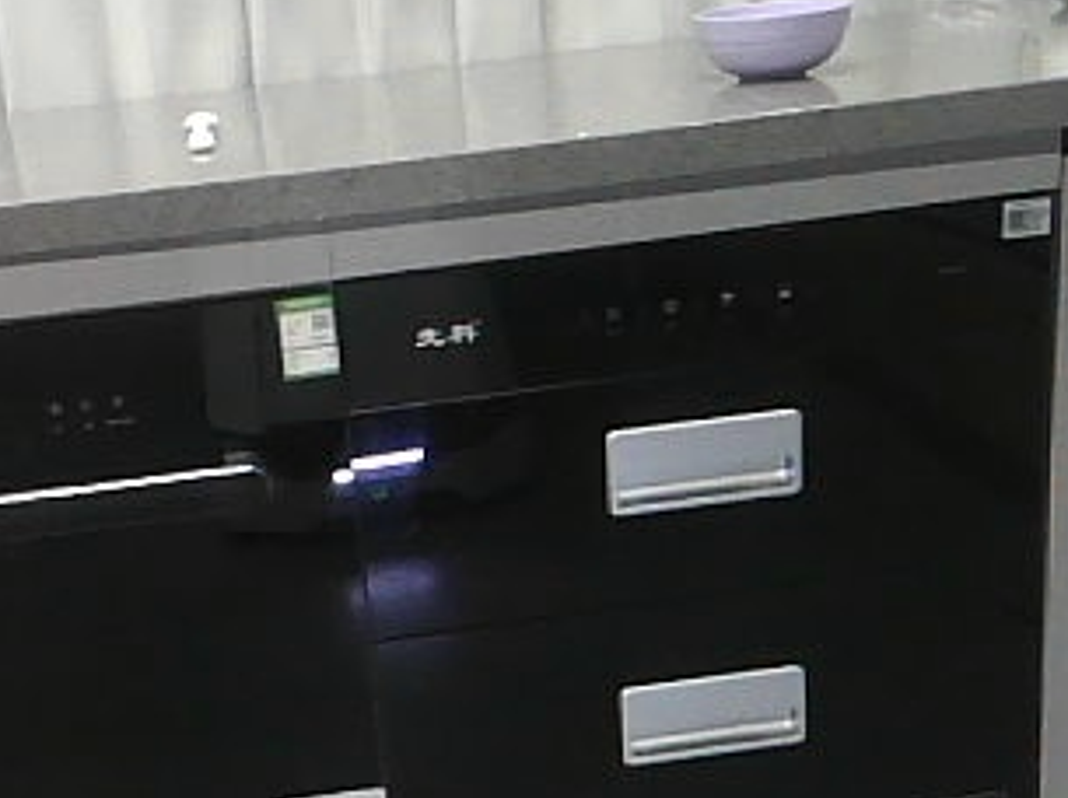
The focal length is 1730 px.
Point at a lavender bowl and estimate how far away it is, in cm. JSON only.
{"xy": [772, 36], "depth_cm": 145.8}
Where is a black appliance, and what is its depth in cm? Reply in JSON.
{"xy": [625, 561], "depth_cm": 146.6}
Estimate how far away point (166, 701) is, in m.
1.46
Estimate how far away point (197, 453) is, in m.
1.39
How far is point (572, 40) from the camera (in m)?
1.94
